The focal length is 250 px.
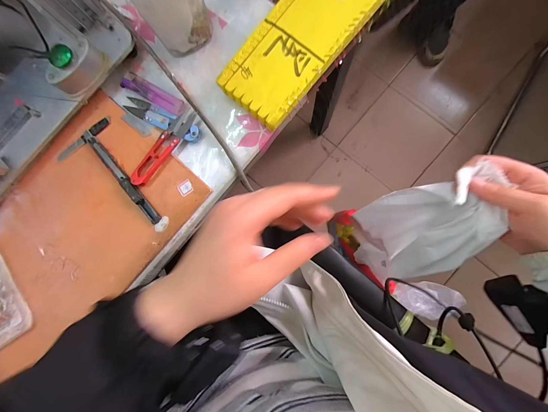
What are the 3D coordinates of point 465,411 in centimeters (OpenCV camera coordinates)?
(8.7, 9.4, 11.3)

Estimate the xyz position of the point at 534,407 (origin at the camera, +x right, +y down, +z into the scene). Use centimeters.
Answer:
(17.1, 13.2, 16.2)

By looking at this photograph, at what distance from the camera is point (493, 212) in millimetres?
256

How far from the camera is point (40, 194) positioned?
298mm

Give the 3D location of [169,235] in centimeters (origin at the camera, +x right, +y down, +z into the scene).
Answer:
(-11.7, 3.3, 27.9)

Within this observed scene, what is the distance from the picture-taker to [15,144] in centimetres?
28.9

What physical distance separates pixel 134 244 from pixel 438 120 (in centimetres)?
106.0

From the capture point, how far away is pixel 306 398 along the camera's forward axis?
181 millimetres

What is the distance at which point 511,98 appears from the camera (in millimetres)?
875

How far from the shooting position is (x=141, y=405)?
0.586 ft

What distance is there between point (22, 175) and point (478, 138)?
1.208m

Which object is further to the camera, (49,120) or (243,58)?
(49,120)

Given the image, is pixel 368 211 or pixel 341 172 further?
pixel 341 172

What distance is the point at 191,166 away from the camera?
28.1 centimetres

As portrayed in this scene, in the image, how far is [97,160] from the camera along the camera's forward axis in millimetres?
290

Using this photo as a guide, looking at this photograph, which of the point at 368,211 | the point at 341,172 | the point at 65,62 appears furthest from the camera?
the point at 341,172

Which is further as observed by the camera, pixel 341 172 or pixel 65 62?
pixel 341 172

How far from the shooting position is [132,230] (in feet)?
0.928

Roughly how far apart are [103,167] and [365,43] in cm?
99.8

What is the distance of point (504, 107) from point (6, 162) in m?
1.303

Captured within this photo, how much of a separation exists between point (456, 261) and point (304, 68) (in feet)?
0.924

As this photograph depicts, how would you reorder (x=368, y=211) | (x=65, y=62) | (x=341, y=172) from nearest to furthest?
(x=65, y=62), (x=368, y=211), (x=341, y=172)

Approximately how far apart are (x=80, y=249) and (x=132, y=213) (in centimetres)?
8.0
